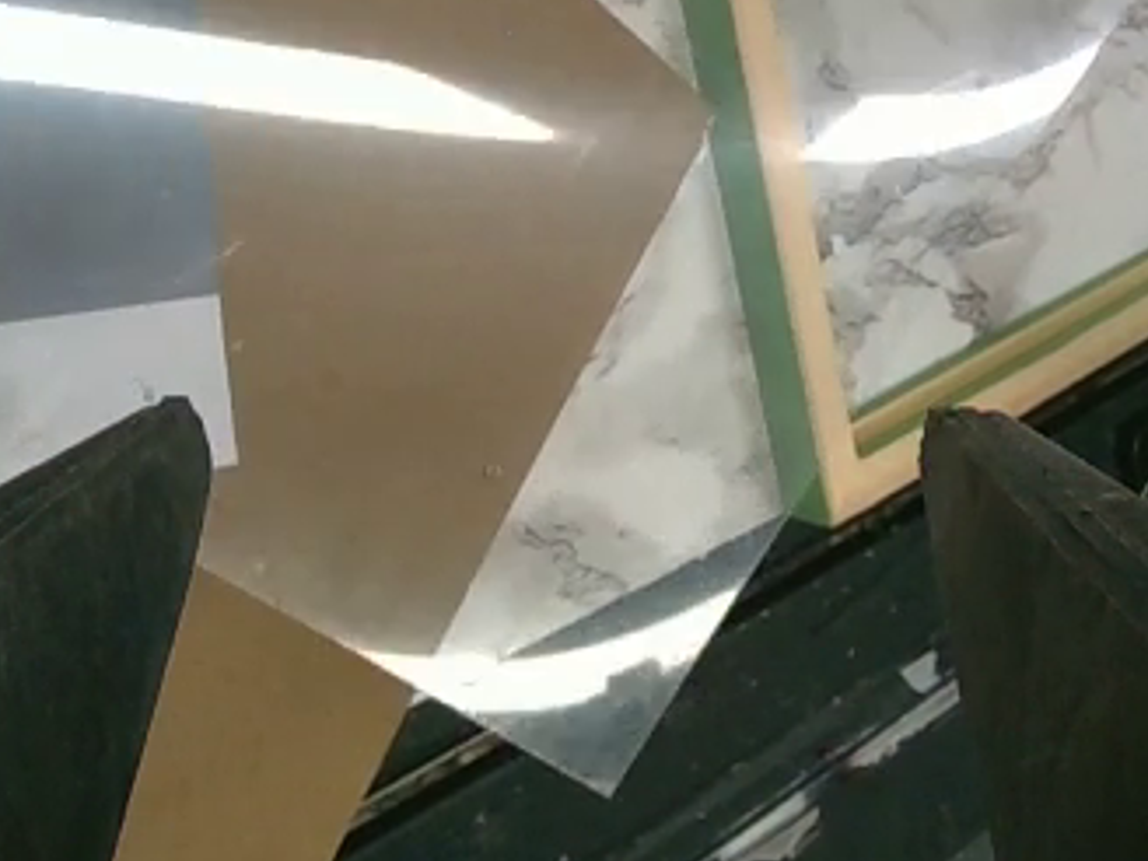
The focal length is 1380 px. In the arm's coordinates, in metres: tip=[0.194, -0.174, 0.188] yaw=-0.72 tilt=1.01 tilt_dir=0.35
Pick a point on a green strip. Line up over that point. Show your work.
Green strip: pixel (694, 12)
Where the gripper would land: (104, 337)
Offset right in the image ≈ 0.156 m
Offset up in the image ≈ 0.081 m
Image right, in the arm's axes = (cos(yaw), sin(yaw)) = (cos(-0.72), sin(-0.72)) = (0.752, -0.659)
Image up, in the arm's axes = (-sin(yaw), cos(yaw)) = (0.659, 0.752)
Move = offset right × image right + offset up × image up = 0.156 × (0.752, -0.659) + 0.081 × (0.659, 0.752) = (0.171, -0.042) m
Target = tip + move = (0.194, -0.174) + (0.171, -0.042) = (0.365, -0.216) m
Length of the move = √(0.171² + (-0.042)²) = 0.176 m
Lined up before moving (within 0.02 m)? 0.176 ≥ 0.02, so no
